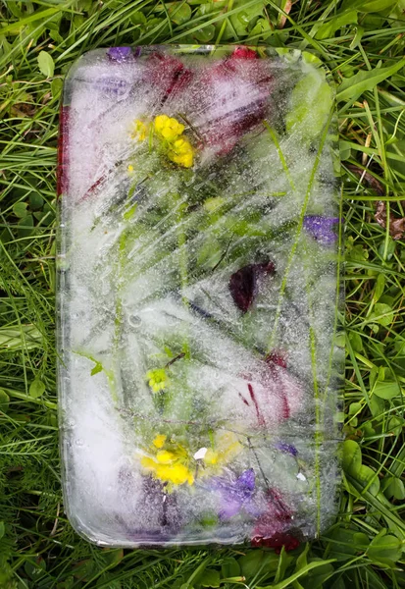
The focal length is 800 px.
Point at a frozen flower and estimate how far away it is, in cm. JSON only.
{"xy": [275, 525], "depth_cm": 37.2}
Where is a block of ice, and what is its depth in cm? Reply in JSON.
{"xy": [199, 297], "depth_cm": 36.5}
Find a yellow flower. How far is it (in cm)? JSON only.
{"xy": [168, 468], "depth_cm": 36.5}
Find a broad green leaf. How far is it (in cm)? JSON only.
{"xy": [310, 105], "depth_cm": 36.7}
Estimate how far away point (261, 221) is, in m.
0.37
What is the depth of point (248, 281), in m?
0.37
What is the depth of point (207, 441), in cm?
36.7
